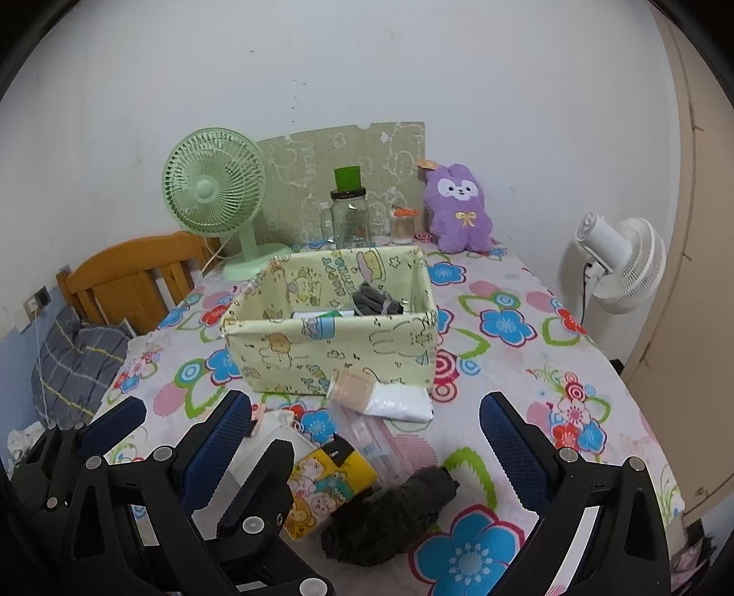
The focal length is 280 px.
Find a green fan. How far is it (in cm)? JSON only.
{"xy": [214, 193], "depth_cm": 41.1}
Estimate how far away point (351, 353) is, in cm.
24.2
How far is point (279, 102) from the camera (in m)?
0.504
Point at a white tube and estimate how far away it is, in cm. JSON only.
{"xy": [381, 397], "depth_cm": 23.9}
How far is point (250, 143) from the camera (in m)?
0.394
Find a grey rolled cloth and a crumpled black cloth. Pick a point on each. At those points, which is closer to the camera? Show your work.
Grey rolled cloth: pixel (376, 303), depth ≈ 33.3 cm
Crumpled black cloth: pixel (390, 514), depth ≈ 14.3 cm
Depths: 14.3 < 33.3
Closer to the camera: crumpled black cloth
